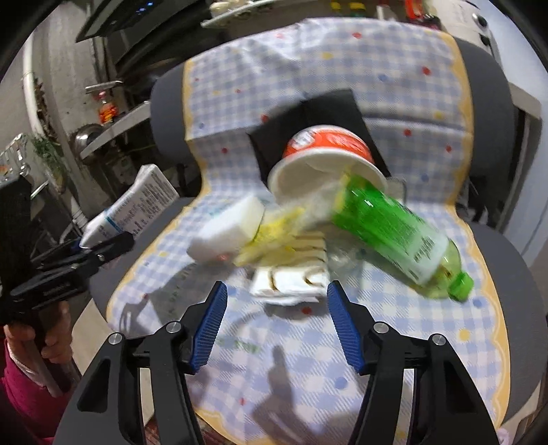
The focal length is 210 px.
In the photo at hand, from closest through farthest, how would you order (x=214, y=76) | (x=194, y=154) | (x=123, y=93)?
(x=214, y=76), (x=194, y=154), (x=123, y=93)

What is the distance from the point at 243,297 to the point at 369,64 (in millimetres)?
383

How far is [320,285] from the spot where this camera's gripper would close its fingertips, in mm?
66

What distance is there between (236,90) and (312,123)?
0.607 feet

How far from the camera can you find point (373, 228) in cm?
20.5

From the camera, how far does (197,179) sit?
21.05 inches

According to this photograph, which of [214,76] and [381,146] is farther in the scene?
[214,76]

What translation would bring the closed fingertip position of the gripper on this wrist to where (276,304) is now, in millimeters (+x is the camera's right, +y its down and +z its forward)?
(-1, 39, 85)

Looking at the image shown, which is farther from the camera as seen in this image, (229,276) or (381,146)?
(381,146)

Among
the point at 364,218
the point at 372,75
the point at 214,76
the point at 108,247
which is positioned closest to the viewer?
the point at 108,247

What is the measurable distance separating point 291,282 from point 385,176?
0.663 feet

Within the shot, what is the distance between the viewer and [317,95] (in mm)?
280

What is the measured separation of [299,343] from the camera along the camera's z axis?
180 mm

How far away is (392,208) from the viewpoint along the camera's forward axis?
0.197m

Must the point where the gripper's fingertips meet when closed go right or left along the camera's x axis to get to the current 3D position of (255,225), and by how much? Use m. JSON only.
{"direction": "left", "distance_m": 0.023}

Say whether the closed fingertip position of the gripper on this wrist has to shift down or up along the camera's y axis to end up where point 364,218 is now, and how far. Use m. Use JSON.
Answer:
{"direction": "up", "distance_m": 0.052}

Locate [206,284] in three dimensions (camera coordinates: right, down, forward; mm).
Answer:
(-91, 66, 258)

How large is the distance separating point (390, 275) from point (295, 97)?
30.5cm

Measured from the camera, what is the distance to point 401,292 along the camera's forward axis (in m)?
0.206

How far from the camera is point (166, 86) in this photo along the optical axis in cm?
38.6

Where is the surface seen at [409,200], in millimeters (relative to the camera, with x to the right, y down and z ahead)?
(249, -62, 336)

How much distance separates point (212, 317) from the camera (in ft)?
0.294

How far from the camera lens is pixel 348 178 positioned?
0.687ft

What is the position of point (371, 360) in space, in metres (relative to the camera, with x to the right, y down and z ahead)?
(0.034, 0.046, 0.060)

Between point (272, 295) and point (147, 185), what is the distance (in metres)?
0.149

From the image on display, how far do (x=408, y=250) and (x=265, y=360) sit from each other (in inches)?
7.01
